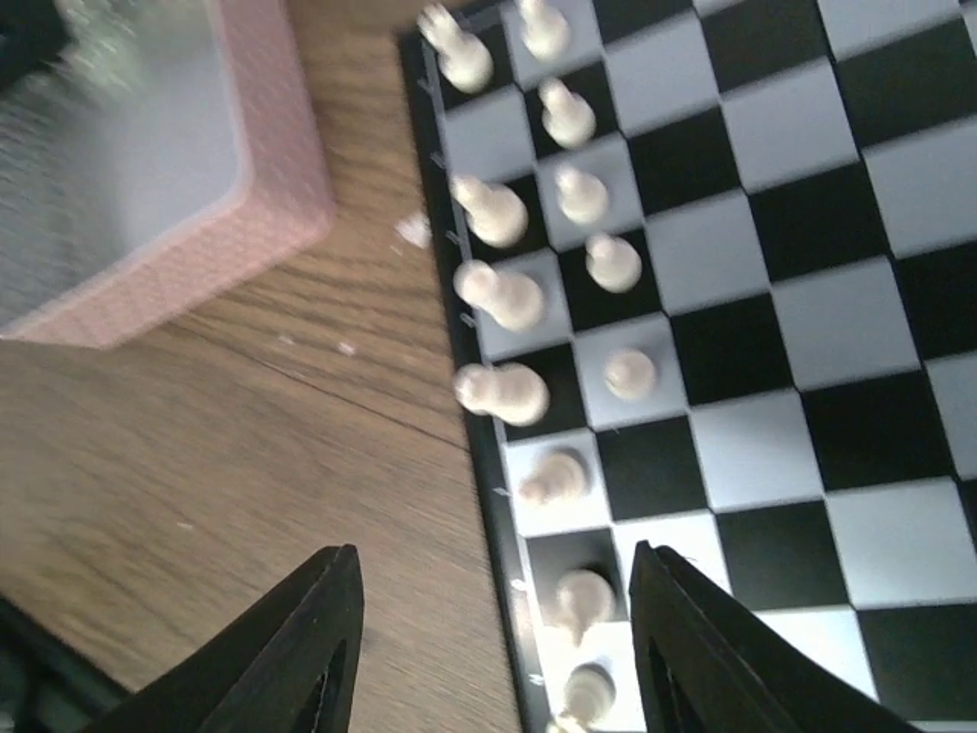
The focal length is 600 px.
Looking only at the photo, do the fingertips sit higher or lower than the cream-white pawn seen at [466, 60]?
In the photo, the fingertips appear lower than the cream-white pawn seen at [466, 60].

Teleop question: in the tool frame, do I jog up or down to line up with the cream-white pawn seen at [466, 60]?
It's up in the gripper's frame.

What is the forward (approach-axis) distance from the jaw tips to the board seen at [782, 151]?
Approx. 122 millimeters.

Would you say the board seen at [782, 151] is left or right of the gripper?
From what I can see, right.

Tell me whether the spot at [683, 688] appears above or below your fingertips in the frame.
The spot at [683, 688] appears below the fingertips in the frame.

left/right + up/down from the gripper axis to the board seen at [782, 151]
Move the gripper 88 millimeters to the right and 54 millimeters up.

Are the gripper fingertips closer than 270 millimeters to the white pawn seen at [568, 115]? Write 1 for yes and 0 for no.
1

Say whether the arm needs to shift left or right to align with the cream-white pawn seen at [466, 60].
My answer: left.

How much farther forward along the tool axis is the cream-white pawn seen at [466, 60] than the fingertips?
171 millimeters more.

